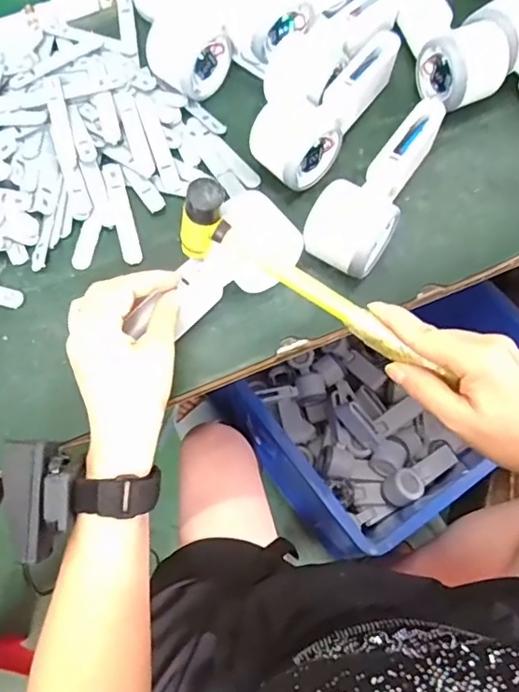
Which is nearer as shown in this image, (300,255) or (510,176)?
(300,255)

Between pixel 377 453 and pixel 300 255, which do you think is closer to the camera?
pixel 300 255

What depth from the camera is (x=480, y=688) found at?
0.229 m

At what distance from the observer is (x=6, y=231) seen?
17.38 inches

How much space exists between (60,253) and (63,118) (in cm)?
12.7

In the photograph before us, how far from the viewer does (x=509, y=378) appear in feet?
1.022

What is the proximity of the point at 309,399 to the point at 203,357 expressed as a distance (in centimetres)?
69.4

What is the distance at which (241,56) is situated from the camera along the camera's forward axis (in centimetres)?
52.5

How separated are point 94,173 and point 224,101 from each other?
14.3 cm

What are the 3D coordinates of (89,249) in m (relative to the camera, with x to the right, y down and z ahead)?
(-0.140, -0.079, 0.447)

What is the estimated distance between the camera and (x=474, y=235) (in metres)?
0.461

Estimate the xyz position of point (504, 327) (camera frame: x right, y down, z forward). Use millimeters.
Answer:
(375, -27, 854)

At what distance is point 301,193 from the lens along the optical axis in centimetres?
47.2

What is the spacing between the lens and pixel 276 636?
0.444m

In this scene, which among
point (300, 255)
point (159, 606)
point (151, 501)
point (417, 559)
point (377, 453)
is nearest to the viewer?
point (151, 501)

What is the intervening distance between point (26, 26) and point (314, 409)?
2.528 ft

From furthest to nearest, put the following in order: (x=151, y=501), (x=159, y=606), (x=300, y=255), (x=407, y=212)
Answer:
(x=159, y=606), (x=407, y=212), (x=300, y=255), (x=151, y=501)

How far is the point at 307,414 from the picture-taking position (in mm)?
1088

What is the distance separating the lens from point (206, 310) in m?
0.419

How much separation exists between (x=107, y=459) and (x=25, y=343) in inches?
5.91

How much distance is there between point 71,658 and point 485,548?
625 millimetres

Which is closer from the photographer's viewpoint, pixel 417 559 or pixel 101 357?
pixel 101 357

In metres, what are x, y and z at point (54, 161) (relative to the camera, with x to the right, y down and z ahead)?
(-0.175, -0.157, 0.467)
